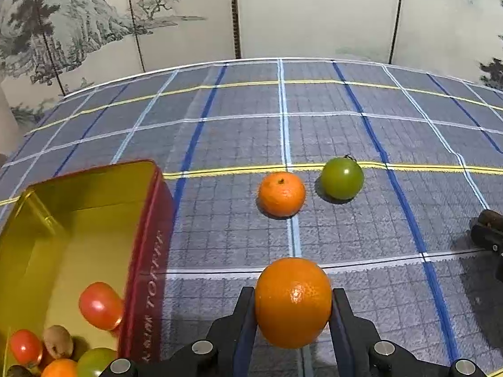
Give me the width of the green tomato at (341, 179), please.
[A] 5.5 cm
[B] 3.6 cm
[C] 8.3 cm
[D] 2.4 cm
B
